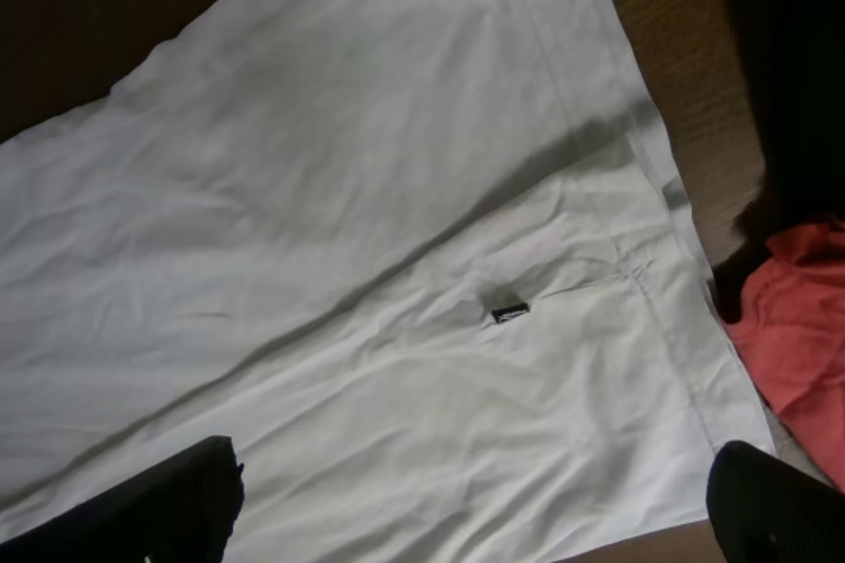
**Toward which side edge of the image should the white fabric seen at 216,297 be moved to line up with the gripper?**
right

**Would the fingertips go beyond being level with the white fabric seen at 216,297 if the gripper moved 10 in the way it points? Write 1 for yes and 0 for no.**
1

